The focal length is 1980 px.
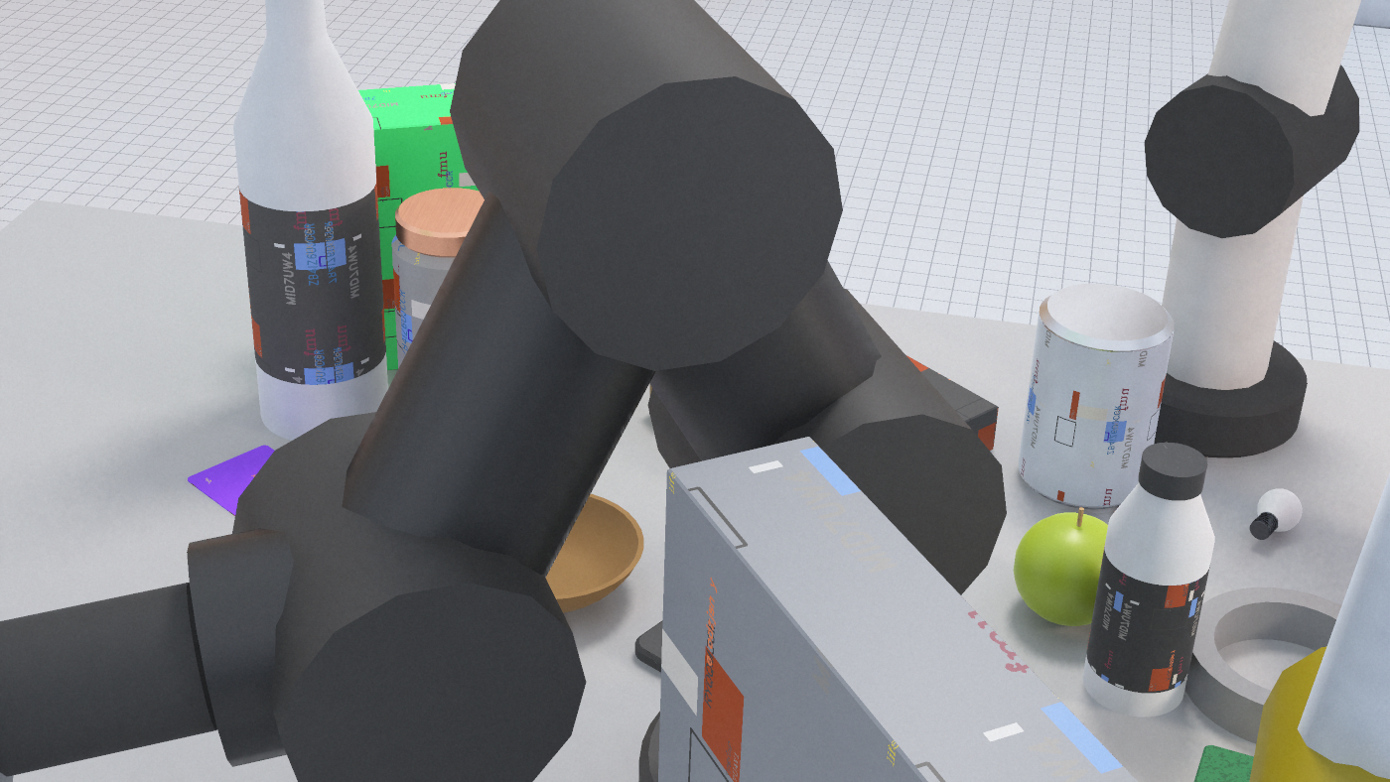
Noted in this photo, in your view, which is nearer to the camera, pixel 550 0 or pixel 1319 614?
pixel 550 0

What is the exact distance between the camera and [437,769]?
70.5 cm

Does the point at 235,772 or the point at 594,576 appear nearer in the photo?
the point at 235,772

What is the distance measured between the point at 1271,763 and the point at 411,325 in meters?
0.567

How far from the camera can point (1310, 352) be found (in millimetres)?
2863

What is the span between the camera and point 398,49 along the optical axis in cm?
376.6

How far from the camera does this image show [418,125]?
115.5 cm

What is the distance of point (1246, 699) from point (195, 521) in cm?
56.1

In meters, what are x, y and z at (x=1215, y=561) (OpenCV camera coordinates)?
(0.285, 0.093, 1.085)

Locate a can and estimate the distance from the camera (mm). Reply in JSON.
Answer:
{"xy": [1093, 393], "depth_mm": 1082}

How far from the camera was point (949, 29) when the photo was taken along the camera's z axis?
3949 mm

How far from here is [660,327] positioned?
2.214 ft

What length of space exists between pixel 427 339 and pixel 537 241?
0.252 ft

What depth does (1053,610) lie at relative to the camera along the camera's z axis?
1009mm

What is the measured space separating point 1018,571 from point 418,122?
434mm

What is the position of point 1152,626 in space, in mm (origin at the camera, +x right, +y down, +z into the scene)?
(217, 112, 942)

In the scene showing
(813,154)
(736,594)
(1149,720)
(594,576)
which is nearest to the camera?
(736,594)

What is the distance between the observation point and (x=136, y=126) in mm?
3420
